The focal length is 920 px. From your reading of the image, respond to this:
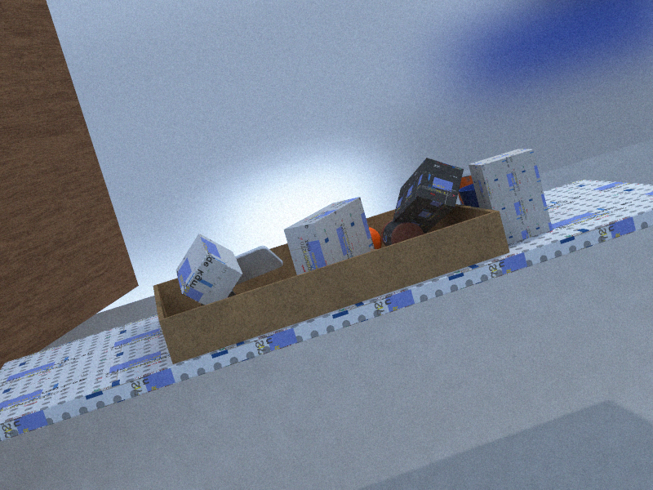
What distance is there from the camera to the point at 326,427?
277.1cm

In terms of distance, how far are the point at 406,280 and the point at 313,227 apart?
181 millimetres

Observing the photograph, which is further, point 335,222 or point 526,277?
point 526,277

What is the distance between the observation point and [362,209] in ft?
5.646

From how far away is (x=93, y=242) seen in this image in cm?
626.3

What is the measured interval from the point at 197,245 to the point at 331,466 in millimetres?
1072

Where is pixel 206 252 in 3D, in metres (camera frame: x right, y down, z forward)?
(-0.202, 0.013, 1.544)

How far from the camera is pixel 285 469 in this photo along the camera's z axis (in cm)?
254.4

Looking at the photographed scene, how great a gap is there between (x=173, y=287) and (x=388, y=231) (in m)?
0.450

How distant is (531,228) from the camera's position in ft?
5.436

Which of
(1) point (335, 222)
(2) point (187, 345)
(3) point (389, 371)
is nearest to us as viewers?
(2) point (187, 345)

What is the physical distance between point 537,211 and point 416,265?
266 mm

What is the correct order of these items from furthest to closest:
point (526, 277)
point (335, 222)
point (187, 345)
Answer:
1. point (526, 277)
2. point (335, 222)
3. point (187, 345)

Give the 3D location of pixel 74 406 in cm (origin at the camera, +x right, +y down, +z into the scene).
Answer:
(-39.7, 25.4, 145.5)

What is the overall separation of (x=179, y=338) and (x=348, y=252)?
34.6 centimetres

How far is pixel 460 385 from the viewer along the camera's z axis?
9.194 feet

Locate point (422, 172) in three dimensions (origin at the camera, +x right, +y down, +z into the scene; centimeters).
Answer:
(17.2, -13.0, 165.4)

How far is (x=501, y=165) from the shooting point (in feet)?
5.361

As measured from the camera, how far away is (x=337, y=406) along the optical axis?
2.931 metres

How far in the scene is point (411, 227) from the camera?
5.813 ft

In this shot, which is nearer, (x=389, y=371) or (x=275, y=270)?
(x=275, y=270)

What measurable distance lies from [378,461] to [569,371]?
0.647 meters
